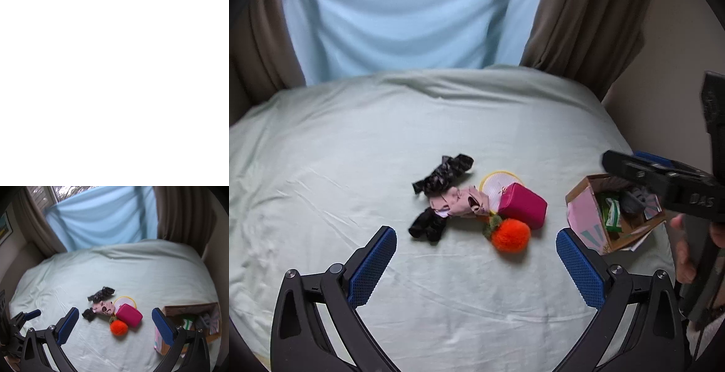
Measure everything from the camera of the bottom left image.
the pink crumpled cloth at pixel (103,307) distance from viewpoint: 37.9 cm.
est. distance the pink crumpled cloth at pixel (103,307) to the pale green sheet at pixel (157,272): 35.3 cm.
farther from viewpoint the magenta pouch at pixel (129,317) vs the black patterned cloth at pixel (102,294): The black patterned cloth.
the orange fluffy ball at pixel (118,327) depth (from camera): 30.9 cm.
lens-to-black sock at pixel (88,314) distance: 39.3 cm.
viewer distance to pixel (82,249): 81.9 cm.
the orange fluffy ball at pixel (118,327)–the black sock at pixel (88,314) distance: 16.7 cm.
sensor-to-pale green sheet at pixel (157,272) distance: 46.3 cm.
